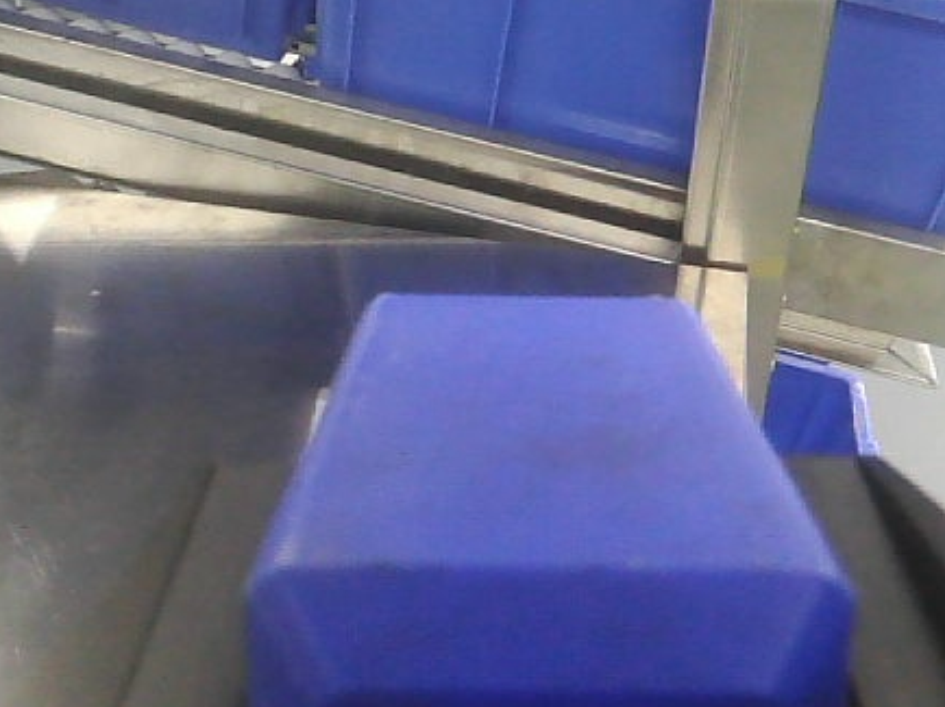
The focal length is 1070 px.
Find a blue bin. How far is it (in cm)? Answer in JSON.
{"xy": [547, 579], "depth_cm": 7.5}
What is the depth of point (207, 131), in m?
0.682
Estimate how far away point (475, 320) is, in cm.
11.4
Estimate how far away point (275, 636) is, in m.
0.074
